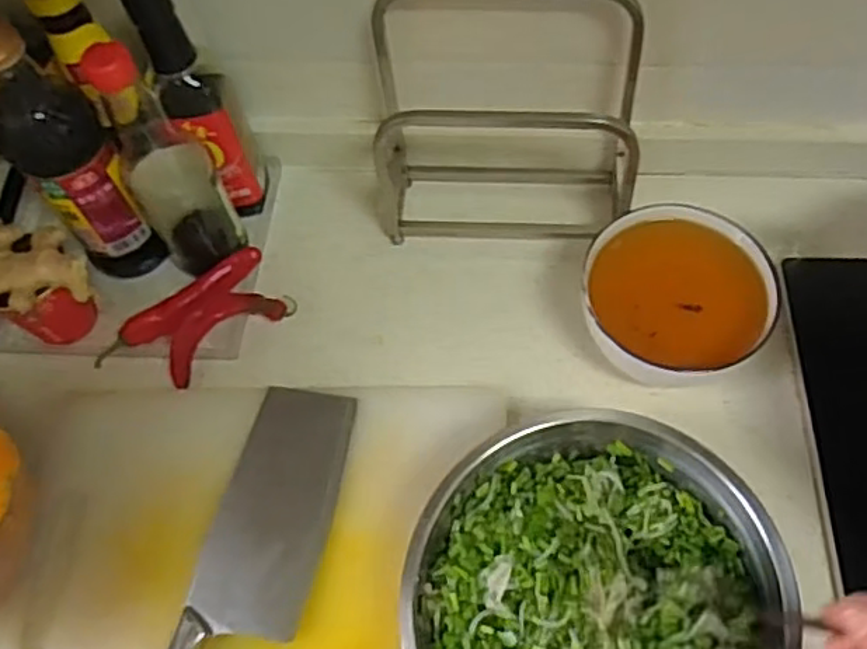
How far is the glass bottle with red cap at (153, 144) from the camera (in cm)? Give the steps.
Edge pixels: (95, 45), (222, 261)
True size ≈ 20.3 cm
Apparent size = √((222 − 95)² + (261 − 45)²) = 251 px
Focal length ≈ 790 px
Depth = focal length × true size / apparent size = 790 × 20.3 / 251 = 63.9 cm
